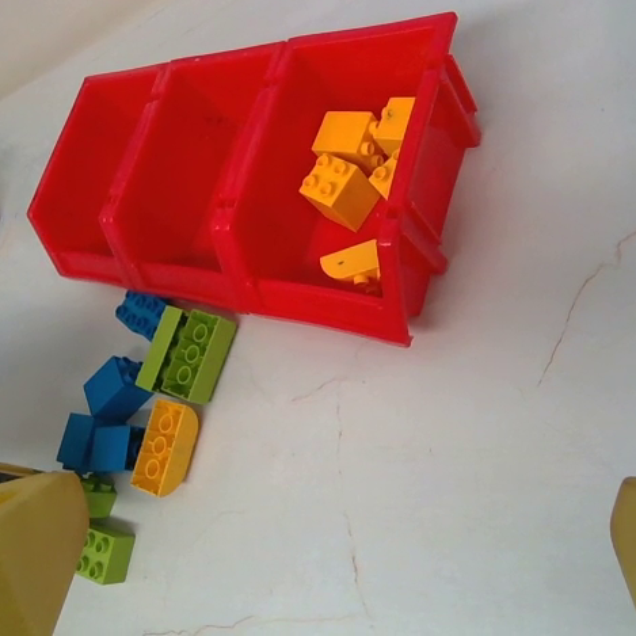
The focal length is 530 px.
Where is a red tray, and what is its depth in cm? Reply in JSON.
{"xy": [191, 212], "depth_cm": 44.6}
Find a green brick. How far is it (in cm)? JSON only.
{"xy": [105, 560], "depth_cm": 36.9}
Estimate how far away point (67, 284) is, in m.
0.538
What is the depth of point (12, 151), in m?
0.707
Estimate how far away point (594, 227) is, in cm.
29.4
